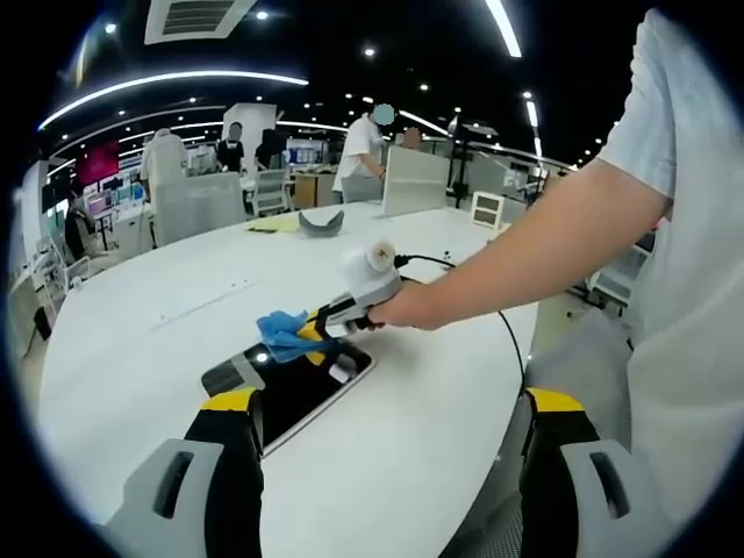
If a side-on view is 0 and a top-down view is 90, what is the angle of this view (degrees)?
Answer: 27
